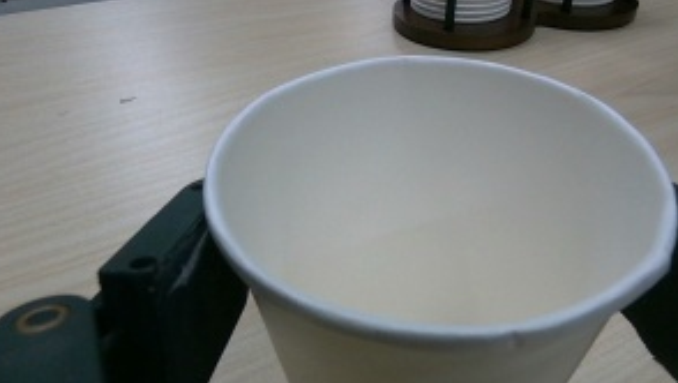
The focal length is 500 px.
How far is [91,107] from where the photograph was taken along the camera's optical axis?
0.929ft

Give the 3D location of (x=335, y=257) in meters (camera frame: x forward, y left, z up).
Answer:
(0.105, 0.000, -0.014)

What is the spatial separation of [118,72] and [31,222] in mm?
139

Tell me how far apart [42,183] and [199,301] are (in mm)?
190

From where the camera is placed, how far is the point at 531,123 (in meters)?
0.089

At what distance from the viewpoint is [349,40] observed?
0.351 m

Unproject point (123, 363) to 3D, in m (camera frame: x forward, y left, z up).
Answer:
(0.070, 0.028, -0.022)

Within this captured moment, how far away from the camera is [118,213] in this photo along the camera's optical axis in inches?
8.32

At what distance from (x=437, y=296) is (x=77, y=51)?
323 mm

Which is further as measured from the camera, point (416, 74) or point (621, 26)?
point (621, 26)

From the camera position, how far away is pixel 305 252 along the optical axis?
100mm

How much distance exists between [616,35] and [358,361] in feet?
1.240

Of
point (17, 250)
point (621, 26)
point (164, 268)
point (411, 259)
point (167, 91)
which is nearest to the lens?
point (164, 268)

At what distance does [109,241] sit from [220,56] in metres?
0.172

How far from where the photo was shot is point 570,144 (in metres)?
0.084

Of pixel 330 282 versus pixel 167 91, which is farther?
pixel 167 91

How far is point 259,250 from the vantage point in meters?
0.087

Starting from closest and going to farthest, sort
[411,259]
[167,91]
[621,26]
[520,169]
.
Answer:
1. [520,169]
2. [411,259]
3. [167,91]
4. [621,26]

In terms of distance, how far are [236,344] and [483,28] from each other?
0.876 ft

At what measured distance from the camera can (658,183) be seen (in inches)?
2.64

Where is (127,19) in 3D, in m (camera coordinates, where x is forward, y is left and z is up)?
(0.395, 0.162, 0.133)

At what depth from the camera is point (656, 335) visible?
75 millimetres

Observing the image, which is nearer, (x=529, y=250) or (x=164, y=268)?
(x=164, y=268)
